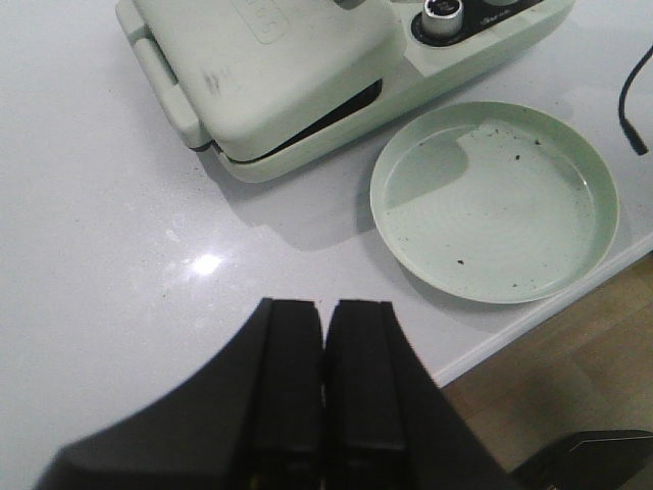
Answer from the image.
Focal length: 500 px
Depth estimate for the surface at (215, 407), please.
7.1 cm
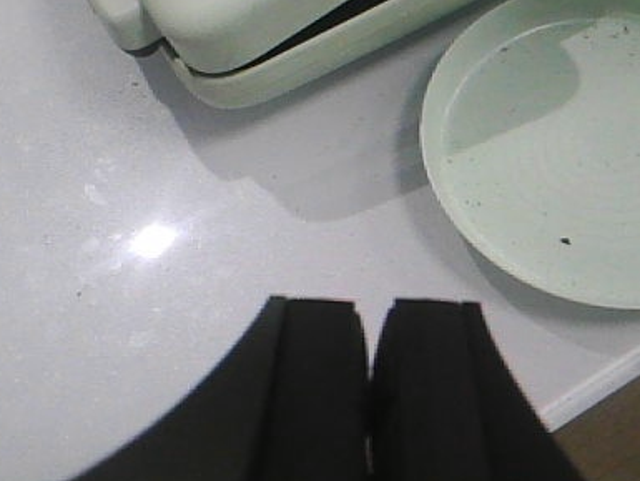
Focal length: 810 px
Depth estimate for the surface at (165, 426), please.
8.3 cm
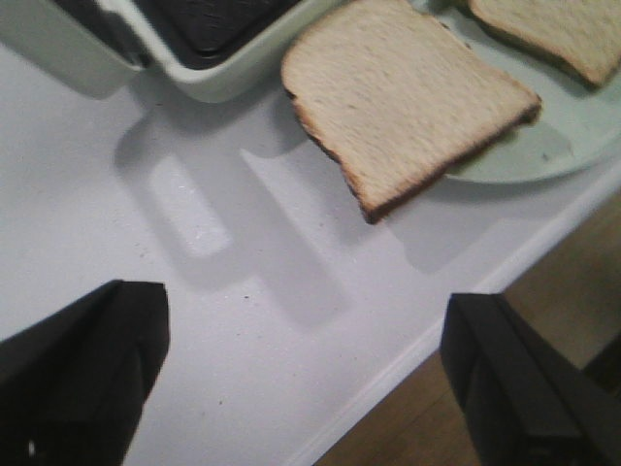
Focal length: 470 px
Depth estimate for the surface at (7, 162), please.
39.9 cm
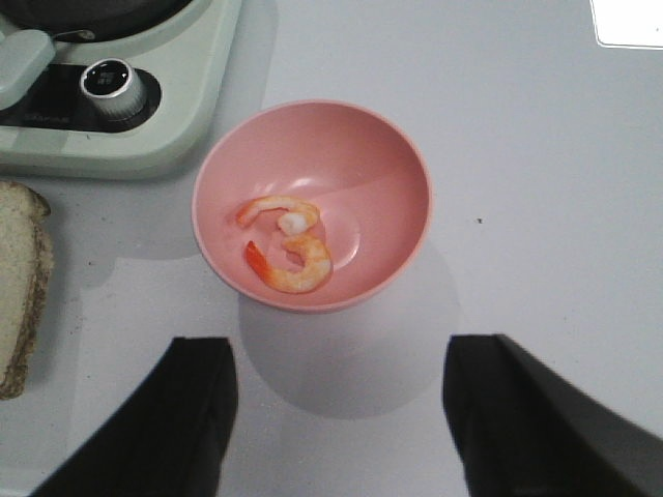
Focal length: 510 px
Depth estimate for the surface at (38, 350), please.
31.8 cm
